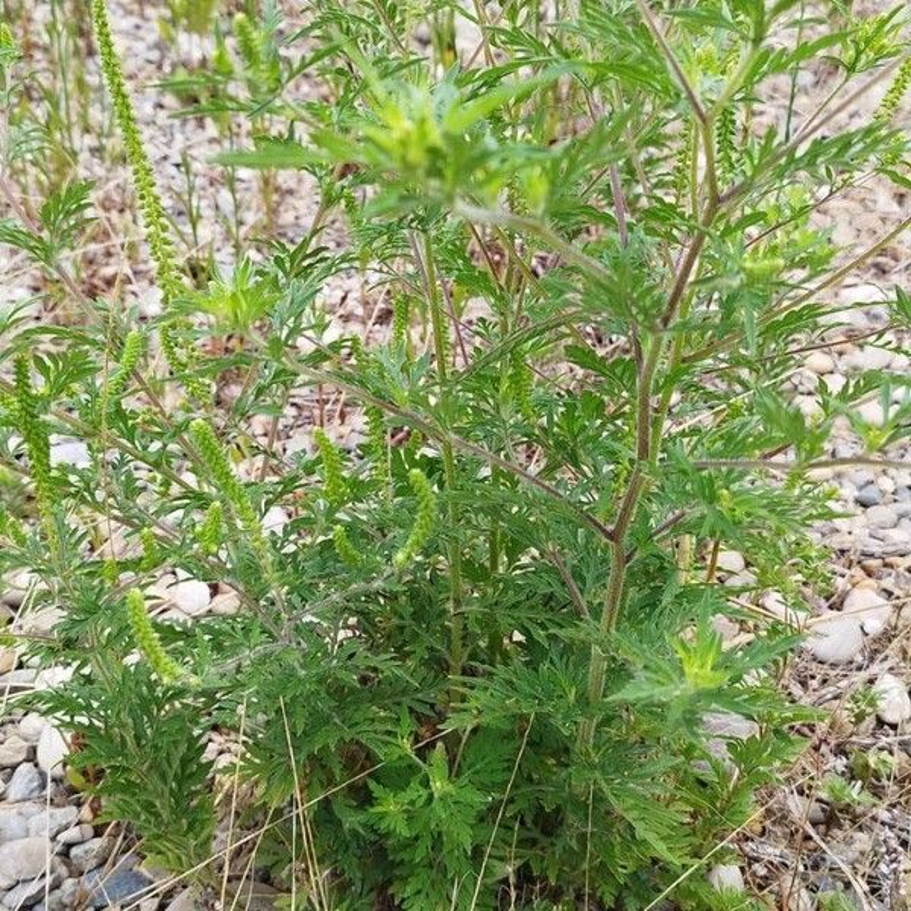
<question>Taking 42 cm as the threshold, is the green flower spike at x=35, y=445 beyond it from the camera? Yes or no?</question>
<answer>yes</answer>
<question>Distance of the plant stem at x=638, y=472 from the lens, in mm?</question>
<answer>The distance from the camera to the plant stem at x=638, y=472 is 840 mm.</answer>
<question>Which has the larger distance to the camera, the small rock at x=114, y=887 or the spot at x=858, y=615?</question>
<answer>Between the small rock at x=114, y=887 and the spot at x=858, y=615, the more distant from the lens is the spot at x=858, y=615.</answer>
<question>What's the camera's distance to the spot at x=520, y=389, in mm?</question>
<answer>In this image, the depth of the spot at x=520, y=389 is roughly 922 mm.</answer>
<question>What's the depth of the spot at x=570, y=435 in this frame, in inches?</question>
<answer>The camera is separated from the spot at x=570, y=435 by 37.2 in.</answer>
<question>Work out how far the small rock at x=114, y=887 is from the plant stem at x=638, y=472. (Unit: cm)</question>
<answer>The actual distance between the small rock at x=114, y=887 and the plant stem at x=638, y=472 is close to 49.5 cm.</answer>
